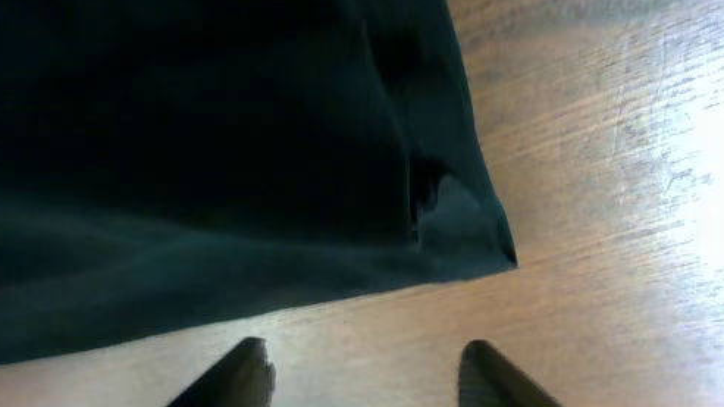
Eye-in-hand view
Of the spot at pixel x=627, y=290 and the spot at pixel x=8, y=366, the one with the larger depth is the spot at pixel x=8, y=366.
